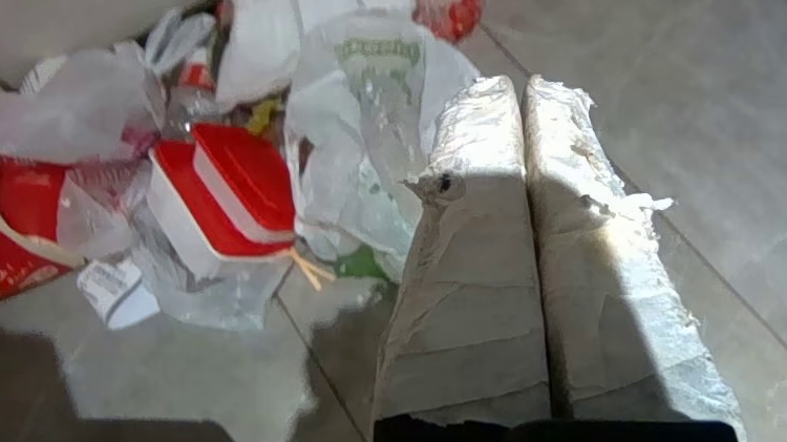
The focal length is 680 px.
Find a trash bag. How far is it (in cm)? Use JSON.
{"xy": [379, 75], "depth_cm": 64.4}
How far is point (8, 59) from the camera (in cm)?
80.2
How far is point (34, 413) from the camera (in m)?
0.710
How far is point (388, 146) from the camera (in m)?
0.581
